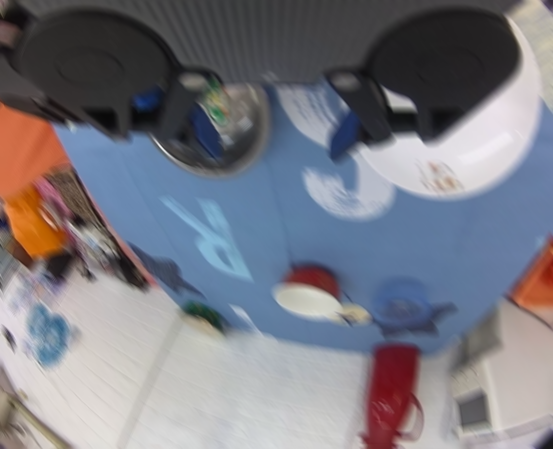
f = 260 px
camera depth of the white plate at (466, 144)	17.4cm
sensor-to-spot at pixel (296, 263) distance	41.1cm
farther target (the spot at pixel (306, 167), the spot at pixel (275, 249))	the spot at pixel (275, 249)
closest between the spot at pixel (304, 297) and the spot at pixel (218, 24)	the spot at pixel (218, 24)
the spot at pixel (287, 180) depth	29.7cm
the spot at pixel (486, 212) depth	22.4cm
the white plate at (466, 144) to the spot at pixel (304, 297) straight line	34.6cm
